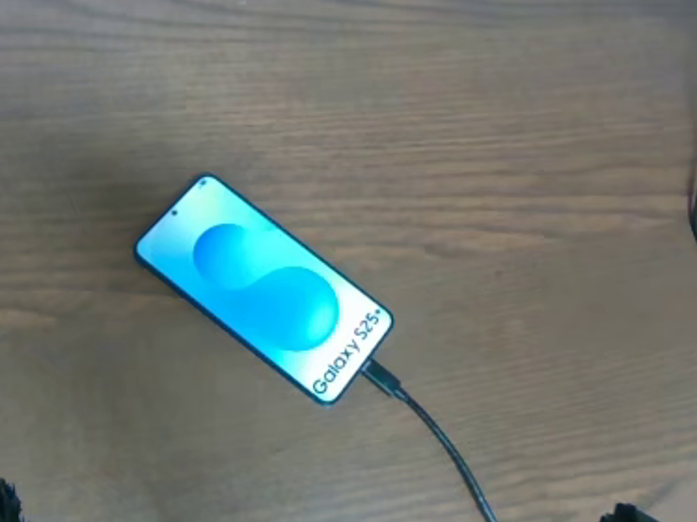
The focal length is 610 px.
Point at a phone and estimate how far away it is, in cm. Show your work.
Location: (274, 293)
Endpoints: (166, 210), (362, 363)
Size in pixels = sqrt((362 - 166)**2 + (363 - 210)**2) = 249 px
Physical size ~ 15.5 cm
Distance from the camera = focal length * physical size / size in pixels = 610 * 15.5 / 249 = 38.0 cm
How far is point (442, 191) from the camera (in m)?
0.430
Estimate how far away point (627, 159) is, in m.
0.469
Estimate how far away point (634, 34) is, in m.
0.513
